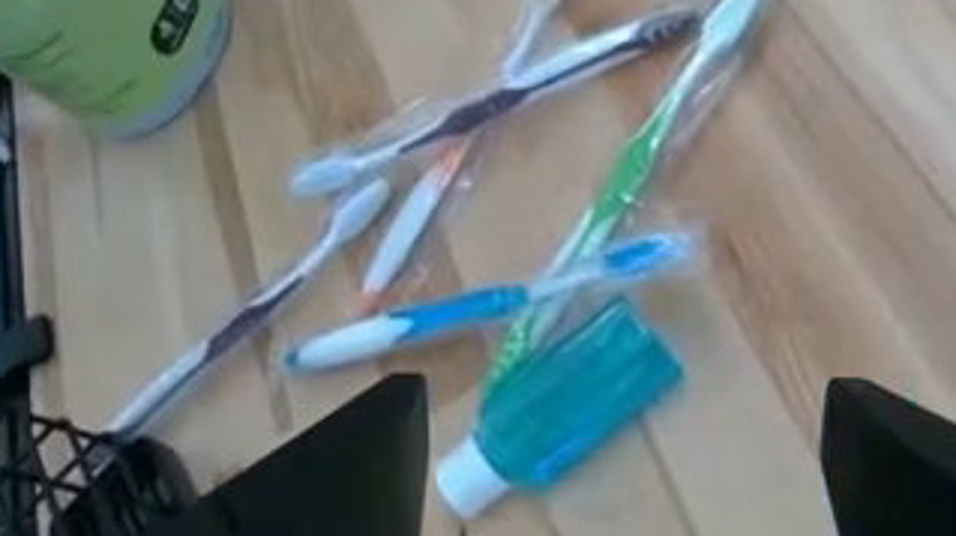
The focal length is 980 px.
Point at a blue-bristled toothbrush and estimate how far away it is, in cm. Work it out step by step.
Position in the image: (609, 49)
Opposite edges: (292, 190), (697, 10)
Apparent span = sqrt((697 - 292)^2 + (190 - 10)^2) = 443 px
True span ≈ 18.6 cm
Depth = focal length * true span / apparent span = 980 * 18.6 / 443 = 41.1 cm
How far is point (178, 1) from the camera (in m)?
0.495
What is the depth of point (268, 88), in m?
0.495
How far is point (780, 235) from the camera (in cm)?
33.9
